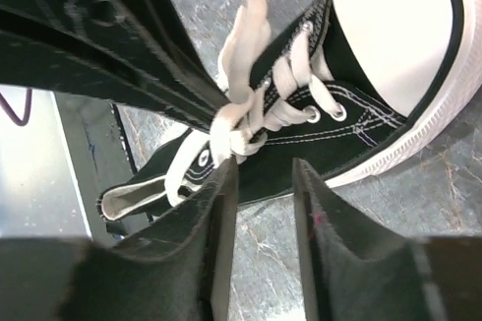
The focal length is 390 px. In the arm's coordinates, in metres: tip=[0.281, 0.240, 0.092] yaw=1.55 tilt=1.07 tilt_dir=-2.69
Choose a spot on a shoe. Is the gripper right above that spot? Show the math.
Shoe: at (369, 74)
Where the gripper would land: (335, 159)
Offset right in the image ~ 0.025 m
Offset up in the image ~ 0.039 m
Image right, in the arm's axes = (cos(yaw), sin(yaw)) = (cos(1.55), sin(1.55)) = (0.021, 1.000)
Image up, in the arm's axes = (-sin(yaw), cos(yaw)) = (-1.000, 0.021)
Move = offset right * image right + offset up * image up = 0.025 * (0.021, 1.000) + 0.039 * (-1.000, 0.021) = (-0.038, 0.026) m
Target = tip + move = (0.281, 0.240) + (-0.038, 0.026) = (0.243, 0.266) m
Distance to move = sqrt((-0.038)**2 + 0.026**2) = 0.046 m
Lined up (within 0.02 m)? 0.046 >= 0.02, so no
